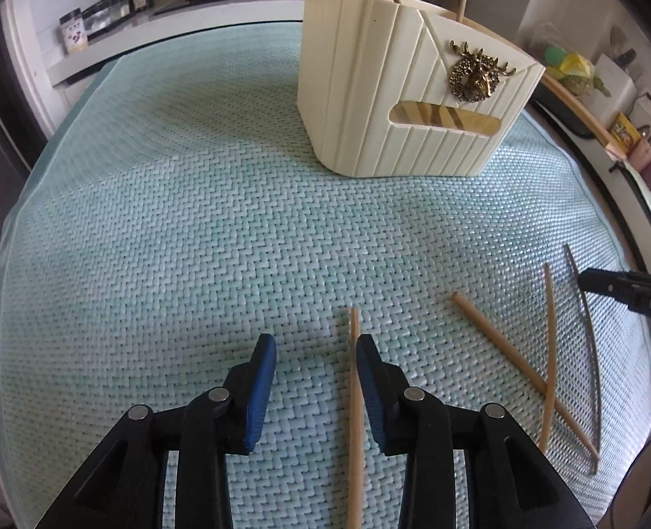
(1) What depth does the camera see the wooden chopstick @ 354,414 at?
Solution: 119 millimetres.
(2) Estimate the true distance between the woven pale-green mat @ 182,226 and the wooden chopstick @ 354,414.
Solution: 148 millimetres.
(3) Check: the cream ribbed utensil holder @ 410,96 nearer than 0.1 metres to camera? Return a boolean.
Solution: False
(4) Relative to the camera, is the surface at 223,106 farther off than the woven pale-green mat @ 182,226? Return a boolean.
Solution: True
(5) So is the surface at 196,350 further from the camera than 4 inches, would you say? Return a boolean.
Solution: True
